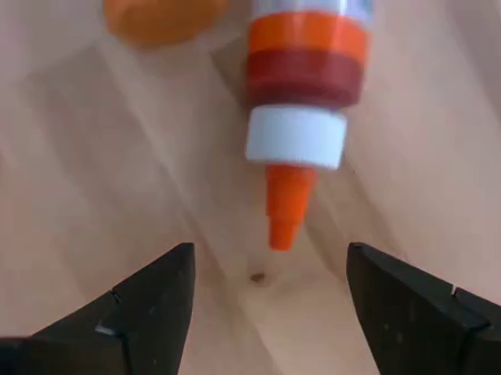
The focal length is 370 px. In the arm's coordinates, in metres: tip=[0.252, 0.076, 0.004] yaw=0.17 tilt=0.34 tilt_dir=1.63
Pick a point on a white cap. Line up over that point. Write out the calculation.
White cap: at (298, 133)
Where the gripper would land: (275, 254)
Error right in the image ≈ 0.002 m
Error up in the image ≈ 0.037 m
Image right, in the arm's axes = (cos(yaw), sin(yaw)) = (cos(0.17), sin(0.17)) = (0.986, 0.169)
Image up, in the arm's axes = (-sin(yaw), cos(yaw)) = (-0.169, 0.986)
Move = error right · image right + error up · image up = 0.002 · (0.986, 0.169) + 0.037 · (-0.169, 0.986) = (-0.004, 0.037) m
Goal = tip + move = (0.252, 0.076) + (-0.004, 0.037) = (0.248, 0.113) m
Length of the move = √((-0.004)² + 0.037²) = 0.037 m
Lined up already (within 0.02 m)? 0.037 ≥ 0.02, so no
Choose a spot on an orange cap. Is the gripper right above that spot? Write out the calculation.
Orange cap: at (290, 179)
Where the gripper would land: (275, 254)
Error right in the image ≈ 0.001 m
Error up in the image ≈ 0.025 m
Image right, in the arm's axes = (cos(yaw), sin(yaw)) = (cos(0.17), sin(0.17)) = (0.986, 0.169)
Image up, in the arm's axes = (-sin(yaw), cos(yaw)) = (-0.169, 0.986)
Move = error right · image right + error up · image up = 0.001 · (0.986, 0.169) + 0.025 · (-0.169, 0.986) = (-0.003, 0.025) m
Goal = tip + move = (0.252, 0.076) + (-0.003, 0.025) = (0.249, 0.101) m
Length of the move = √((-0.003)² + 0.025²) = 0.025 m
Lined up (within 0.02 m)? 0.025 ≥ 0.02, so no
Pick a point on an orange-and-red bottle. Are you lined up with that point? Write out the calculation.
Orange-and-red bottle: at (308, 33)
Where the gripper would land: (275, 254)
Error right in the image ≈ 0.005 m
Error up in the image ≈ 0.062 m
Image right, in the arm's axes = (cos(yaw), sin(yaw)) = (cos(0.17), sin(0.17)) = (0.986, 0.169)
Image up, in the arm's axes = (-sin(yaw), cos(yaw)) = (-0.169, 0.986)
Move = error right · image right + error up · image up = 0.005 · (0.986, 0.169) + 0.062 · (-0.169, 0.986) = (-0.006, 0.062) m
Goal = tip + move = (0.252, 0.076) + (-0.006, 0.062) = (0.246, 0.138) m
Length of the move = √((-0.006)² + 0.062²) = 0.062 m
Lined up (within 0.02 m)? 0.062 ≥ 0.02, so no
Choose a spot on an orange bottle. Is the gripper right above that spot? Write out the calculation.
Orange bottle: at (153, 23)
Where the gripper would land: (275, 254)
Error right in the image ≈ -0.038 m
Error up in the image ≈ 0.069 m
Image right, in the arm's axes = (cos(yaw), sin(yaw)) = (cos(0.17), sin(0.17)) = (0.986, 0.169)
Image up, in the arm's axes = (-sin(yaw), cos(yaw)) = (-0.169, 0.986)
Move = error right · image right + error up · image up = -0.038 · (0.986, 0.169) + 0.069 · (-0.169, 0.986) = (-0.049, 0.062) m
Goal = tip + move = (0.252, 0.076) + (-0.049, 0.062) = (0.203, 0.138) m
Length of the move = √((-0.049)² + 0.062²) = 0.079 m
Lined up (within 0.02 m)? 0.079 ≥ 0.02, so no
